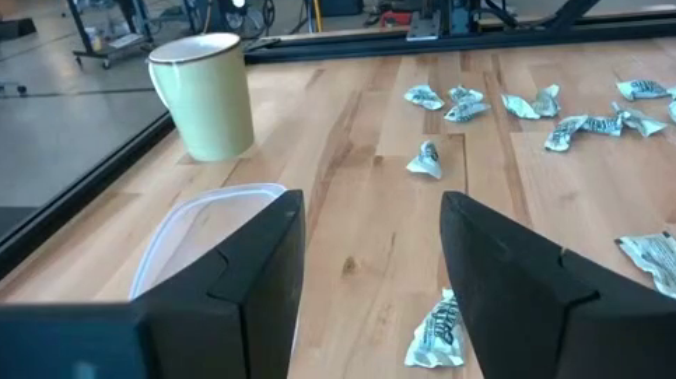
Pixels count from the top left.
Is the taller beige cup near (196, 65) still farther away than 5 inches along the line the tool tip is pointing?
Options: Yes | No
Yes
Compared with the jaws, is the taller beige cup near (196, 65) on the left or the right?
Options: right | left
left
